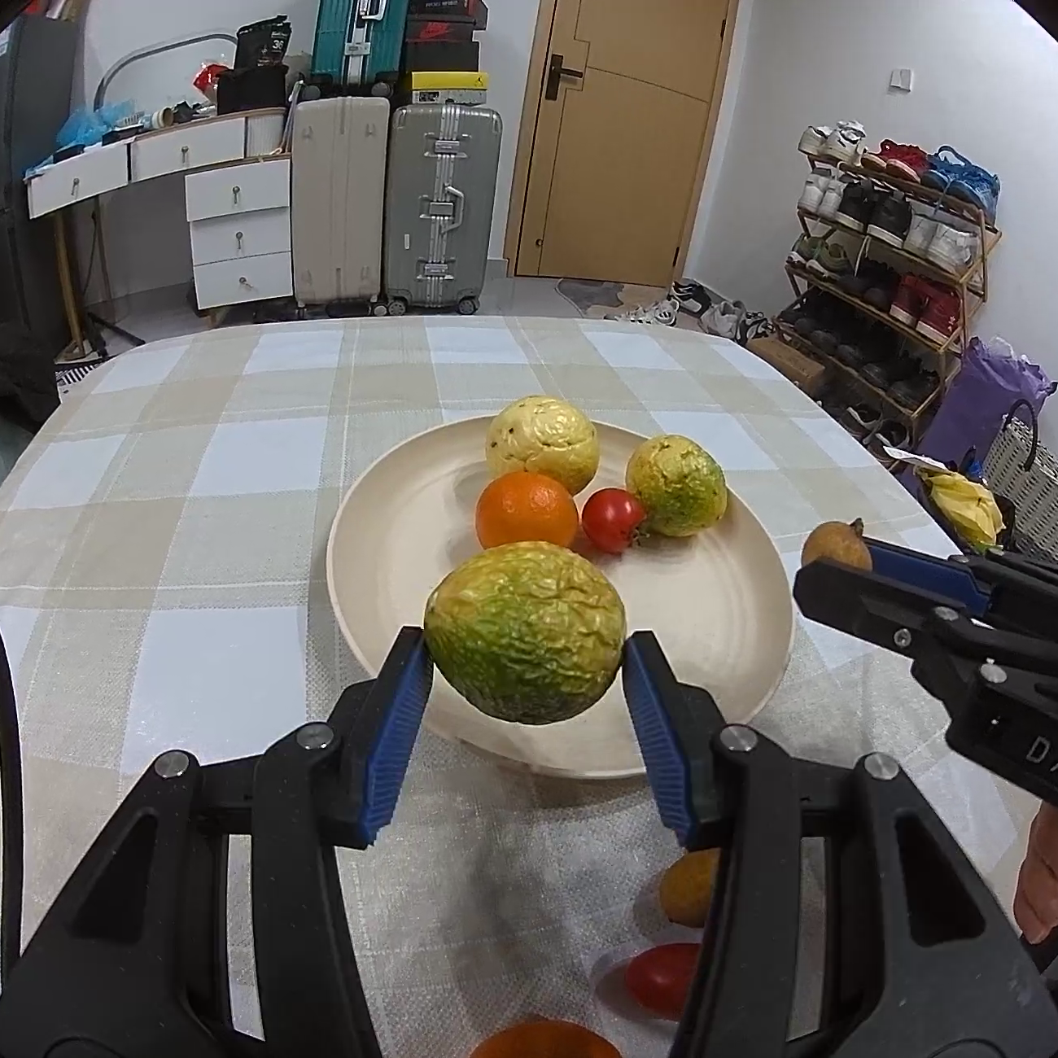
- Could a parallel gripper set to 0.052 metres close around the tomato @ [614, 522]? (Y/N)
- Y.
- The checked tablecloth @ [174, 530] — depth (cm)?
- Roughly 20.4 centimetres.
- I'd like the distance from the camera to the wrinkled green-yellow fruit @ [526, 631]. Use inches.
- Somewhere near 4.0 inches.
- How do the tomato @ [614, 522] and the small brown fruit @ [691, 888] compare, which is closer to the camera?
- It looks like the small brown fruit is nearer.
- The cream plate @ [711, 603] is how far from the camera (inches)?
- Depth: 8.5 inches.
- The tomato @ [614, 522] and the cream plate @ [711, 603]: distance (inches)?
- The distance is about 2.4 inches.
